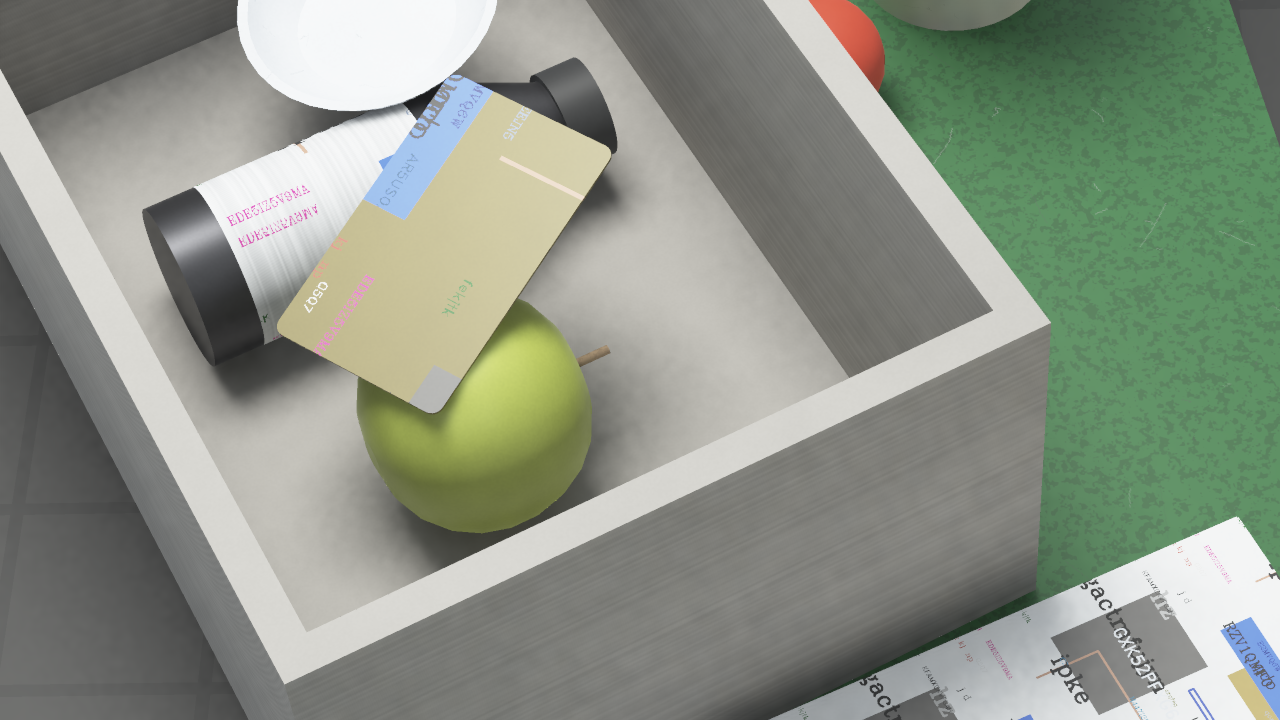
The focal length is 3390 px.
<question>How far back from the lens is the spot at (x=396, y=531)?
[A] 160.8 cm
[B] 92.2 cm</question>
<answer>[B] 92.2 cm</answer>
<question>Please estimate how far the card at (x=444, y=243) lies from the spot at (x=261, y=185).
[A] 7.2 cm
[B] 14.0 cm
[C] 3.7 cm
[D] 1.9 cm</question>
<answer>[A] 7.2 cm</answer>
<question>If I'm looking through this camera, how far away is the card at (x=444, y=243)?
[A] 88.8 cm
[B] 345.9 cm
[C] 682.6 cm
[D] 175.3 cm</question>
<answer>[A] 88.8 cm</answer>
<question>From the camera, how far is the spot at (x=257, y=118)?
[A] 351.2 cm
[B] 654.5 cm
[C] 101.1 cm
[D] 188.4 cm</question>
<answer>[C] 101.1 cm</answer>
<question>Depth to the spot at (x=455, y=517), please.
[A] 88.7 cm
[B] 45.9 cm</question>
<answer>[A] 88.7 cm</answer>
<question>Measure the spot at (x=1245, y=528) to the spot at (x=619, y=420), straight line.
[A] 17.4 cm
[B] 12.0 cm
[C] 8.3 cm</question>
<answer>[A] 17.4 cm</answer>
<question>Depth of the spot at (x=619, y=420) from the viewer?
[A] 49.7 cm
[B] 93.9 cm</question>
<answer>[B] 93.9 cm</answer>
